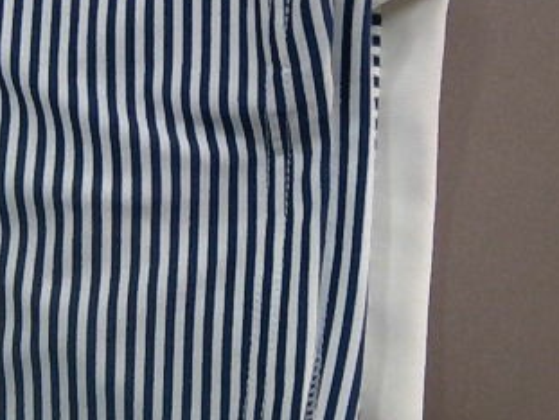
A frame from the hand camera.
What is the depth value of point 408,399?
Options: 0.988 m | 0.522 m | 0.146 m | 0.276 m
0.276 m
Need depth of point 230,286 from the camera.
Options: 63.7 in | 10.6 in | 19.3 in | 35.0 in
10.6 in
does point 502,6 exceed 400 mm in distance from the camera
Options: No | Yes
No
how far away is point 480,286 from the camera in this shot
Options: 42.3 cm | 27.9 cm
27.9 cm
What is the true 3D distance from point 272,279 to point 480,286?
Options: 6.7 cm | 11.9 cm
6.7 cm
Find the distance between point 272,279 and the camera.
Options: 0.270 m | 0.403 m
0.270 m
